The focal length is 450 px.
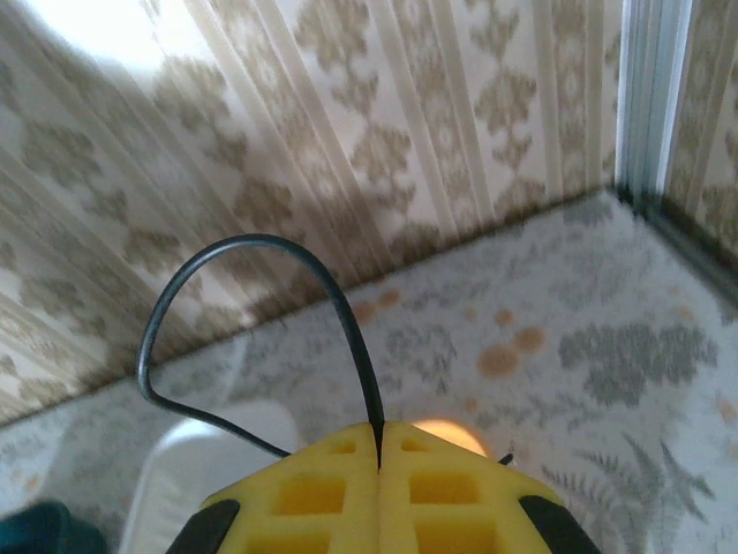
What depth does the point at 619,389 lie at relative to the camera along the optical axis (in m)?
0.399

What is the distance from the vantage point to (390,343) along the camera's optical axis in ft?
1.692

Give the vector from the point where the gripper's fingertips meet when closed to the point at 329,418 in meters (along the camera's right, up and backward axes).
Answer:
(-0.047, -0.115, -0.386)

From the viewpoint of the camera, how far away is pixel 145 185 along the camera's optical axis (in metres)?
0.457

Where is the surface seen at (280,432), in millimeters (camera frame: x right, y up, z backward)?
(-85, -145, -419)

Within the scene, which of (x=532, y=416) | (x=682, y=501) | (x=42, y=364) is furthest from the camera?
(x=42, y=364)

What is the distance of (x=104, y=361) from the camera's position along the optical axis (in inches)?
24.22

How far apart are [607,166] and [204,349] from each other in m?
0.582

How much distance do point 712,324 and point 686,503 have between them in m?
0.165

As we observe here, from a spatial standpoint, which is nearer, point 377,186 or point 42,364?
point 377,186

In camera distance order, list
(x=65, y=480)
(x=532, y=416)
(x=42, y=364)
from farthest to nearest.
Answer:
(x=42, y=364) → (x=65, y=480) → (x=532, y=416)

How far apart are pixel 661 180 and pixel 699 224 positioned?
0.069 metres

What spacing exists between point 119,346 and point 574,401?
0.561 m

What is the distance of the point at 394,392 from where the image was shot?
1.551 ft

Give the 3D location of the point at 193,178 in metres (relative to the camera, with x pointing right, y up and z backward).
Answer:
(-0.185, 0.101, -0.462)

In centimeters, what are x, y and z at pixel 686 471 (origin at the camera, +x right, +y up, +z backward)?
(24.3, -15.0, -34.4)

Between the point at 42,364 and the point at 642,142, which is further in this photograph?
the point at 42,364

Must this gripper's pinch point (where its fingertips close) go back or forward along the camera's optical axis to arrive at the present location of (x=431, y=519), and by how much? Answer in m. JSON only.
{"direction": "back", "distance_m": 0.035}

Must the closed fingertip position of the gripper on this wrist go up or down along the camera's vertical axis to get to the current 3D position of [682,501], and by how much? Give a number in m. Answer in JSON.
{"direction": "down", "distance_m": 0.132}

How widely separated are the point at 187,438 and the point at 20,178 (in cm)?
30.2

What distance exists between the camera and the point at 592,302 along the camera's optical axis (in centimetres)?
46.3

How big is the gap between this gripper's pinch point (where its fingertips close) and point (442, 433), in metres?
0.289

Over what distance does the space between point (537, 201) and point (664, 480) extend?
0.340 m

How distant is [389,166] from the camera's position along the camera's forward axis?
1.631 feet

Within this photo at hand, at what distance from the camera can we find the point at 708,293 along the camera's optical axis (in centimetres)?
42.8

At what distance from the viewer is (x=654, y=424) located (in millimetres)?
372

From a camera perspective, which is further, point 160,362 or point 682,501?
point 160,362
